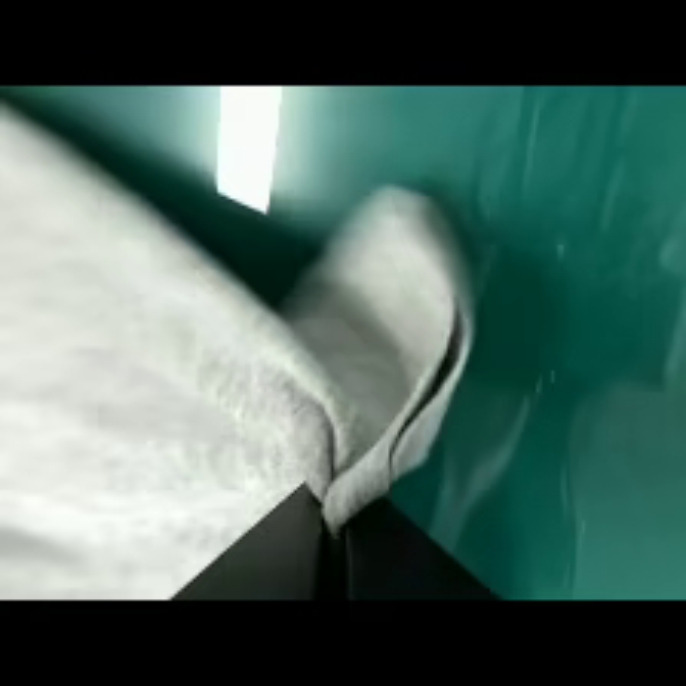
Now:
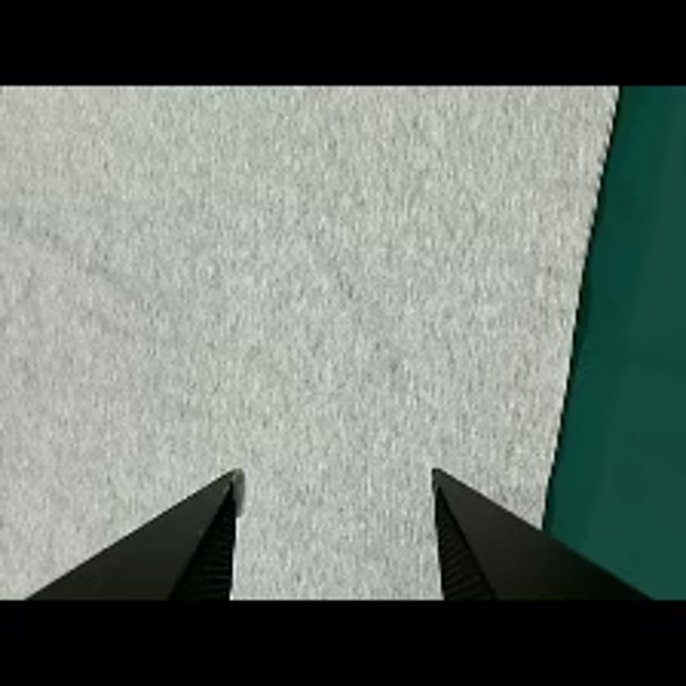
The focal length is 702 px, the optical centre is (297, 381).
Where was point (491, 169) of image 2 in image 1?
out of view
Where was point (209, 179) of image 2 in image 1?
out of view
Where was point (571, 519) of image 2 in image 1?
out of view
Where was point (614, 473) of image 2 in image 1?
out of view
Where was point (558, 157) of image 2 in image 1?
out of view
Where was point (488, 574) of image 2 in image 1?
on the gripper
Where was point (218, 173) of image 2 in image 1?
out of view
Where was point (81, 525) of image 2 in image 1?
out of view
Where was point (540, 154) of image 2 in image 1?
out of view
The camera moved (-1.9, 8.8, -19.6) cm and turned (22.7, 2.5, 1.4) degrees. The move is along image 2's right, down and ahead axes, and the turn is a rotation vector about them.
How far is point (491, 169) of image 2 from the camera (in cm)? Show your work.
Same point in image 1: out of view, so can't triangulate
Depth ≈ 34.5 cm
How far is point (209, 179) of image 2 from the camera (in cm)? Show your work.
Same point in image 1: out of view, so can't triangulate
Depth ≈ 37.9 cm
